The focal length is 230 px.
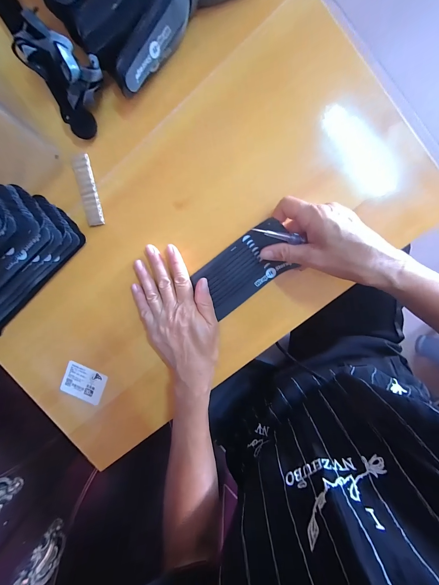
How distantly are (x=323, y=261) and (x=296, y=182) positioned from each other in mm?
135

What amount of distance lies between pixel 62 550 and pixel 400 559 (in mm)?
484

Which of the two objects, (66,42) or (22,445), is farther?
(22,445)

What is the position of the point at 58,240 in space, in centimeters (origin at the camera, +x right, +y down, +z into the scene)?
(-19.2, -6.2, 27.9)

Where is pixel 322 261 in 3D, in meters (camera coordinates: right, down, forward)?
(0.101, -0.031, 0.231)

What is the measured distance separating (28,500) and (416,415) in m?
0.546

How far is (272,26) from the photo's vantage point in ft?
0.843

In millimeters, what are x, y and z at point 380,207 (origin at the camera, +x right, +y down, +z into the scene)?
(194, -103, 282)

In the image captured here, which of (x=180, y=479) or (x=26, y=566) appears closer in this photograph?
(x=180, y=479)

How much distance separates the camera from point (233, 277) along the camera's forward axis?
0.292 meters

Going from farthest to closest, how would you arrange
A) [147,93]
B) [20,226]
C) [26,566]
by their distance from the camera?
[26,566] > [147,93] > [20,226]

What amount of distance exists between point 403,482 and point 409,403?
6.6 centimetres

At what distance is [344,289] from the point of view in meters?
0.295

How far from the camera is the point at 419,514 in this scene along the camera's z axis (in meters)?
0.161

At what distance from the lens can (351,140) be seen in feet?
0.897

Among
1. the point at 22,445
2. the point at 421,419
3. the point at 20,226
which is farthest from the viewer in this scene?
the point at 22,445

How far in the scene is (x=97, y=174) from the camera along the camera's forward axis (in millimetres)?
297

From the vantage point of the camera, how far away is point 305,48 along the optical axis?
0.257 m

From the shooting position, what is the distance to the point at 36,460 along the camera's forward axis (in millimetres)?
391

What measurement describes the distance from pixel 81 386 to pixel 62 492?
24.2 cm

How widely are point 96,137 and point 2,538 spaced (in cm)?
55.8

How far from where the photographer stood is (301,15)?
249mm
